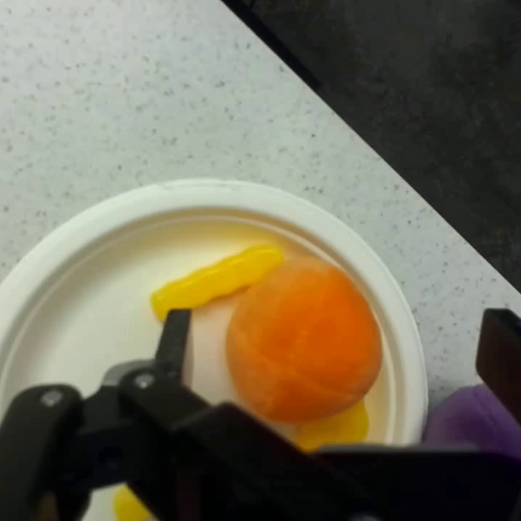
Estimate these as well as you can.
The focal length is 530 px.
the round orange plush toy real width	5.1 centimetres
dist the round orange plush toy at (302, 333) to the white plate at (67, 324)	8.4 centimetres
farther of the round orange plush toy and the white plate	The white plate
